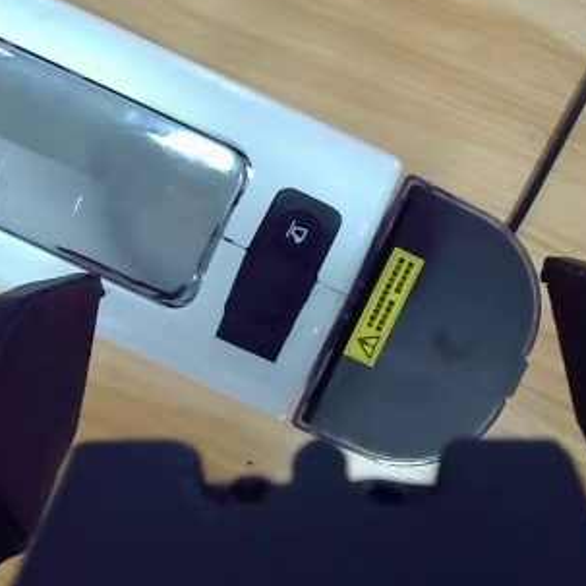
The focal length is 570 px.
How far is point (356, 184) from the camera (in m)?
0.17
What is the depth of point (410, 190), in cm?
21.3
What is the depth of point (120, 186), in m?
0.16
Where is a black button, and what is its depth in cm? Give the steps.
Pixel: (279, 269)
Opposite edges: (245, 348), (311, 197)
Span in pixels = √((311 − 245)² + (348 − 197)²) = 165 px
Real span ≈ 4.7 cm
Depth = focal length × real span / span in pixels = 570 × 4.7 / 165 = 16.2 cm
